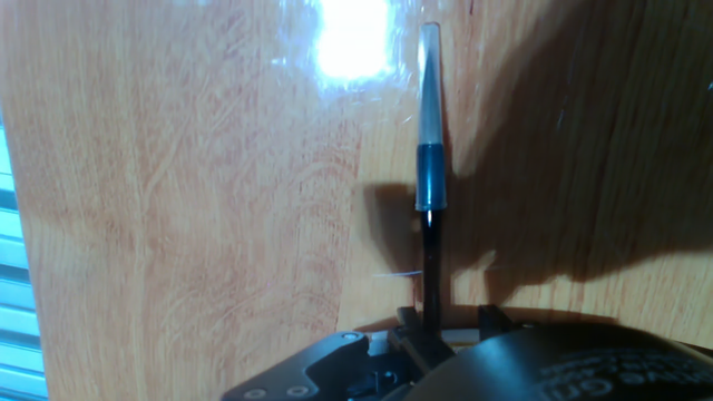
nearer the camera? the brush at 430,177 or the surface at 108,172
The brush at 430,177

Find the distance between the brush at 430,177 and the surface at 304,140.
2.3 inches

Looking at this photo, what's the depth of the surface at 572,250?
8.8 inches

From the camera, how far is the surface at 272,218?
9.3 inches

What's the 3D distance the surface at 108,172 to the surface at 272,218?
3.1 inches

